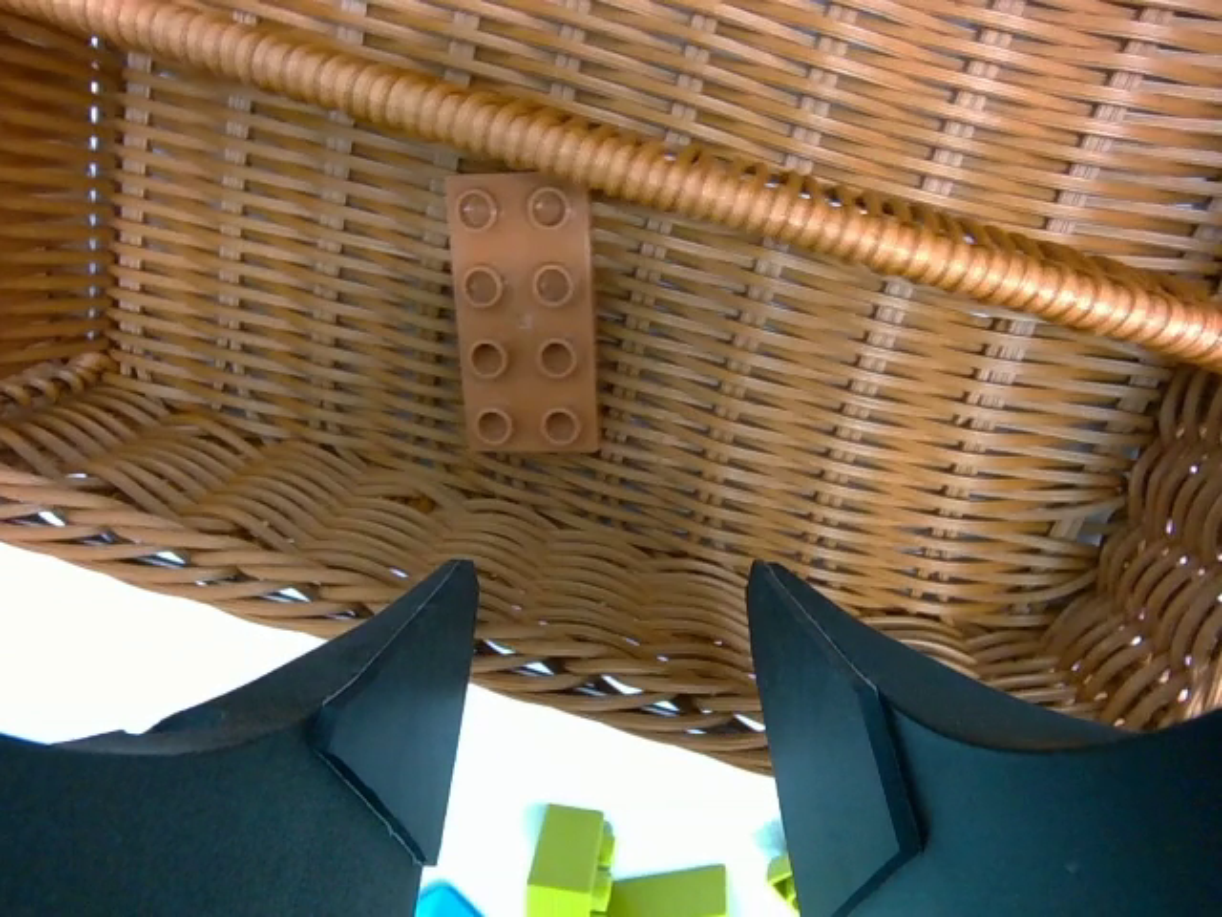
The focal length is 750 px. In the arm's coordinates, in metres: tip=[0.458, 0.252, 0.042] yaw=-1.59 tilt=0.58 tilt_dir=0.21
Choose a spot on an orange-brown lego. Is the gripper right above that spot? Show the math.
Orange-brown lego: pixel (520, 228)
Spot straight below the gripper: (639, 498)
Offset right in the image: about -0.025 m
Offset up in the image: about 0.067 m
Image right, in the arm's axes = (cos(yaw), sin(yaw)) = (cos(-1.59), sin(-1.59)) = (-0.019, -1.000)
Image up, in the arm's axes = (-sin(yaw), cos(yaw)) = (1.000, -0.019)
Move = offset right * image right + offset up * image up = -0.025 * (-0.019, -1.000) + 0.067 * (1.000, -0.019) = (0.067, 0.024) m
Goal = tip + move = (0.458, 0.252) + (0.067, 0.024) = (0.525, 0.276) m
Distance to move = sqrt(0.067^2 + 0.024^2) = 0.071 m
Lined up (within 0.02 m)? 0.071 >= 0.02, so no
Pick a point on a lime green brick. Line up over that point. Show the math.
Lime green brick: pixel (569, 870)
Spot straight below the gripper: (639, 498)
Offset right in the image: about -0.019 m
Offset up in the image: about -0.113 m
Image right, in the arm's axes = (cos(yaw), sin(yaw)) = (cos(-1.59), sin(-1.59)) = (-0.019, -1.000)
Image up, in the arm's axes = (-sin(yaw), cos(yaw)) = (1.000, -0.019)
Move = offset right * image right + offset up * image up = -0.019 * (-0.019, -1.000) + (-0.113) * (1.000, -0.019) = (-0.113, 0.021) m
Goal = tip + move = (0.458, 0.252) + (-0.113, 0.021) = (0.345, 0.273) m
Distance to move = sqrt((-0.113)^2 + 0.021^2) = 0.115 m
Already lined up (within 0.02 m)? 0.115 >= 0.02, so no
